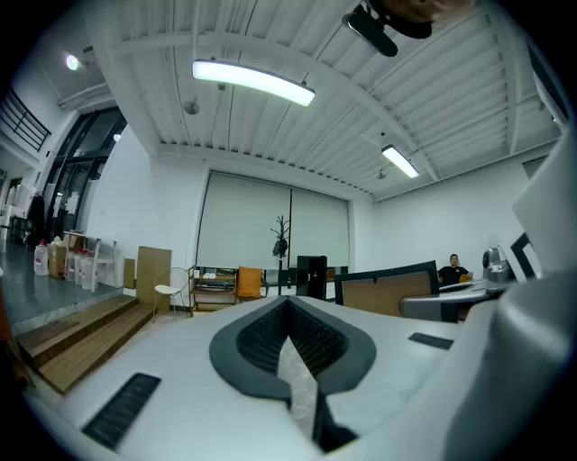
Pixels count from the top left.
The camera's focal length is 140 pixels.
Say which is more distant from the camera: pixel column 279, row 189 or pixel column 354, row 203.
Pixel column 354, row 203.
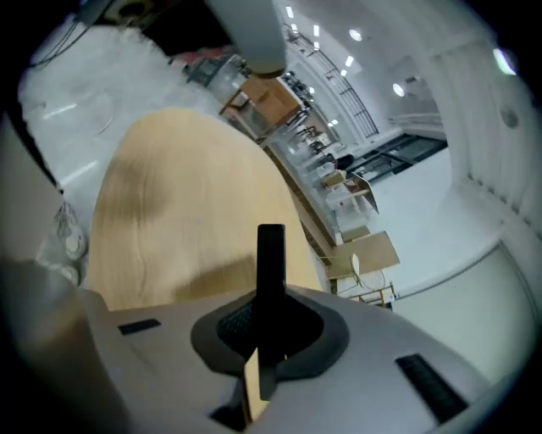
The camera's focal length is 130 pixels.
Say which is more distant from the camera: pixel column 212, row 171 or pixel column 345, row 238.
Pixel column 345, row 238.
